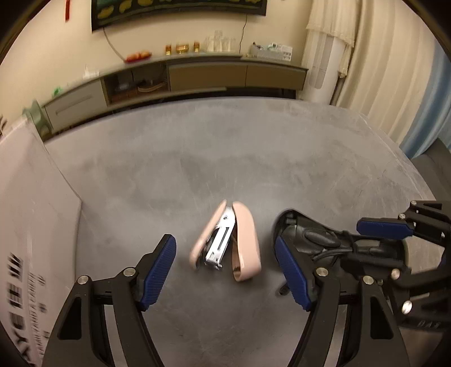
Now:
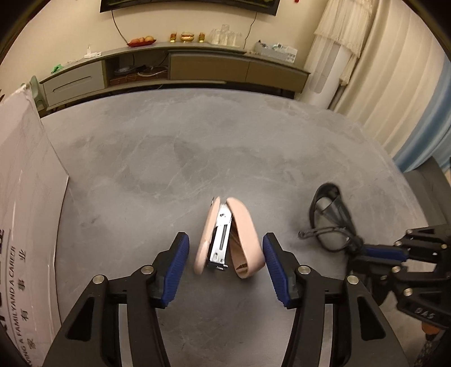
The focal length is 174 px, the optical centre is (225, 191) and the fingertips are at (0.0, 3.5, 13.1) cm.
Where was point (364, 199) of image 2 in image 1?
[374, 193]
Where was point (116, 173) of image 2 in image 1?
[127, 193]
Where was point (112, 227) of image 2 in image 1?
[128, 245]
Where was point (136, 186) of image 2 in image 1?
[147, 205]
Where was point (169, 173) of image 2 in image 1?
[178, 189]
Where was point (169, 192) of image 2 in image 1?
[180, 208]
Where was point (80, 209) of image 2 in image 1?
[94, 231]
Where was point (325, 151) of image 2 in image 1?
[331, 149]
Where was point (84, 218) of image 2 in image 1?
[100, 239]
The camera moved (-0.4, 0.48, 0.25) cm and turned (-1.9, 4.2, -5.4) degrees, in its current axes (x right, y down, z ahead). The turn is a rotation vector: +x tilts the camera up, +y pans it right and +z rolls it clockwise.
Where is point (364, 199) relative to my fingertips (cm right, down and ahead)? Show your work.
Match in image 1: (374, 193)
Lens distortion: too large to triangulate
Depth ≈ 20.0 cm
Right of the camera ≈ 21.0 cm
Down from the camera ≈ 1.2 cm
Offset = (right, down, depth) - fingertips = (21.0, 1.2, 20.0) - (0.0, 3.5, 13.1) = (21.0, -2.3, 6.9) cm
Between the fingers? no
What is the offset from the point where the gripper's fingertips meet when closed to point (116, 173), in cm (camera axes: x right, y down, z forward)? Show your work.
Match in image 1: (127, 193)
Lens distortion: too large to triangulate
Depth ≈ 15.4 cm
Right of the camera ≈ -11.3 cm
Down from the camera ≈ -1.9 cm
Offset = (right, down, depth) - fingertips = (-11.3, -1.9, 15.4) - (0.0, 3.5, 13.1) = (-11.3, -5.4, 2.3) cm
Between the fingers? no
